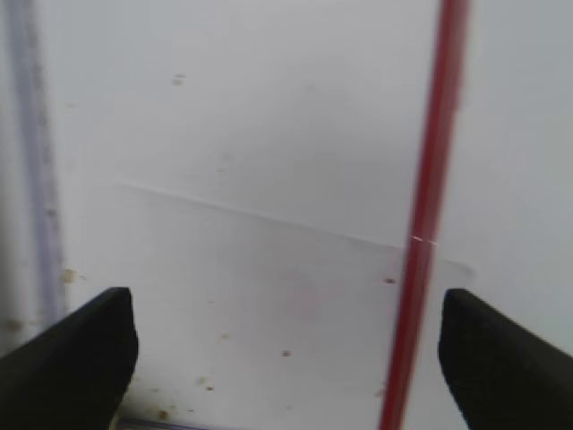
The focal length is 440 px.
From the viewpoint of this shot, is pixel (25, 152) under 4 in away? Nope
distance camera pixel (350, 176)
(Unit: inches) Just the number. 7.2
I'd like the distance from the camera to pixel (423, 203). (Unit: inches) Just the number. 7.2
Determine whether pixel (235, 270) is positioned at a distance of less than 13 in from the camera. Yep
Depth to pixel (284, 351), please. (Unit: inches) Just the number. 8.2
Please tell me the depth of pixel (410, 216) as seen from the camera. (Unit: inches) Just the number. 7.3
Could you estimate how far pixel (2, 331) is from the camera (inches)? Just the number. 8.4
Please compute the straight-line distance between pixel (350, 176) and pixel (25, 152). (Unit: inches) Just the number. 5.5
